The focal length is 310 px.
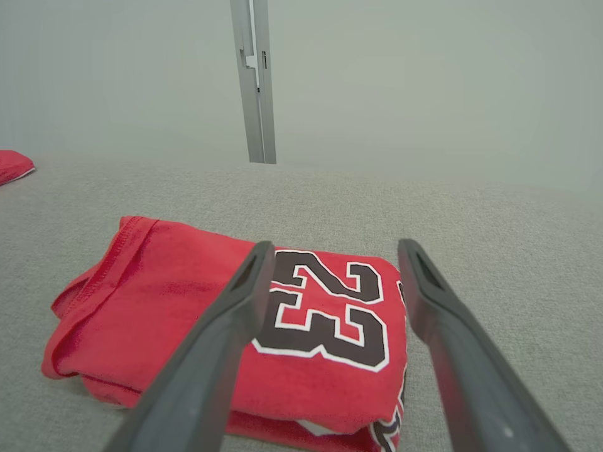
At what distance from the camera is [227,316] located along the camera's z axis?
0.251 feet

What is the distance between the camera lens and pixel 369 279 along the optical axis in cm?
21.6

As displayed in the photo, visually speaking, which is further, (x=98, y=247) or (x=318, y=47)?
(x=318, y=47)

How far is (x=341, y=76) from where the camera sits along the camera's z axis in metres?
0.677

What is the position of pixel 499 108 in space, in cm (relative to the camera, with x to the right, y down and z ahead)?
(42.9, -25.6, 64.0)

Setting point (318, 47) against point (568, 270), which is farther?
point (318, 47)

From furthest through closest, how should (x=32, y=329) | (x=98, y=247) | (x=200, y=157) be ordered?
(x=200, y=157)
(x=98, y=247)
(x=32, y=329)

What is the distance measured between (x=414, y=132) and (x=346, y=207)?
44.5 centimetres

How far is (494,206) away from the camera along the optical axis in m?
0.374

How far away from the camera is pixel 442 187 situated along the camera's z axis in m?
0.423

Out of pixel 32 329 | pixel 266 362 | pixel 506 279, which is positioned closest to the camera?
pixel 266 362

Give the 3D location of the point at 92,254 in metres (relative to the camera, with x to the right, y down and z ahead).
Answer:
(-0.193, 0.026, 0.298)

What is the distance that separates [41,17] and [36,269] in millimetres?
783

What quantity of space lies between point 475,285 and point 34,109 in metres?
1.143

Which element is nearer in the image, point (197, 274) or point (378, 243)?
point (197, 274)

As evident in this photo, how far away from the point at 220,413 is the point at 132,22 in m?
0.885

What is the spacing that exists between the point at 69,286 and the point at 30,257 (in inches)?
4.57

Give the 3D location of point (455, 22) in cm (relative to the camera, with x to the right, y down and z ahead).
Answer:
(30.2, -40.2, 58.0)

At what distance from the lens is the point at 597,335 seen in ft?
0.708

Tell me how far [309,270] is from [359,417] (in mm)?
96

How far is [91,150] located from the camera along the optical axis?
0.919 metres

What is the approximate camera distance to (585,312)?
0.234 meters

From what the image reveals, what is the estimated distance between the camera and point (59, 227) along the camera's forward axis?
1.109ft
